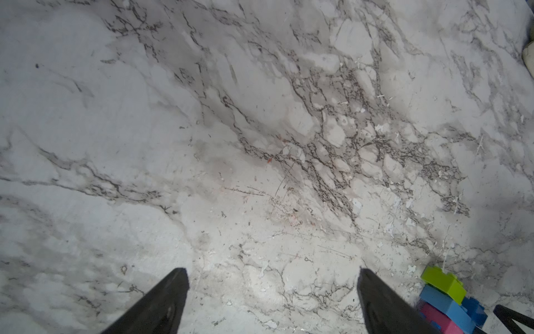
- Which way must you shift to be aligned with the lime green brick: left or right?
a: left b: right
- b
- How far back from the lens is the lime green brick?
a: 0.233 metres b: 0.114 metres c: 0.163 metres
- a
